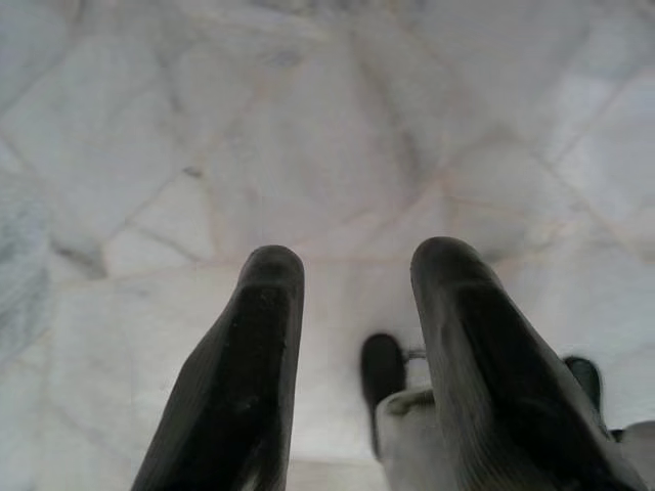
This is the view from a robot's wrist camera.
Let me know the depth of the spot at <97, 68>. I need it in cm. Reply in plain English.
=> The distance between the lens and the spot at <97, 68> is 79.8 cm.
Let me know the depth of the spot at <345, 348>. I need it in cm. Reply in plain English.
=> The distance between the lens and the spot at <345, 348> is 65.1 cm.
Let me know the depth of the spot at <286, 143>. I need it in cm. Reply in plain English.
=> The distance between the lens and the spot at <286, 143> is 68.6 cm.
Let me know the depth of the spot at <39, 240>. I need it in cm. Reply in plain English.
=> The distance between the lens and the spot at <39, 240> is 70.1 cm.
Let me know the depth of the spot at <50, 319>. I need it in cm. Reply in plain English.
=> The distance between the lens and the spot at <50, 319> is 68.4 cm.
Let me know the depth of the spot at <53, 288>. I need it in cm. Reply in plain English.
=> The distance between the lens and the spot at <53, 288> is 68.8 cm.
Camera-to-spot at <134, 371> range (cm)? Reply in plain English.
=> The range from the camera to the spot at <134, 371> is 66.9 cm.
